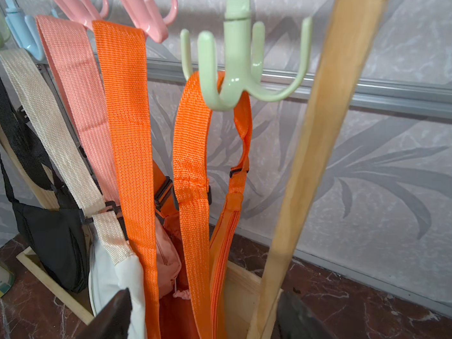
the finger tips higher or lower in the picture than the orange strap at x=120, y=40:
Lower.
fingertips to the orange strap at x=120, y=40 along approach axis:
13.5 centimeters.
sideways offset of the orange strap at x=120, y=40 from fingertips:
6.7 centimeters to the left.
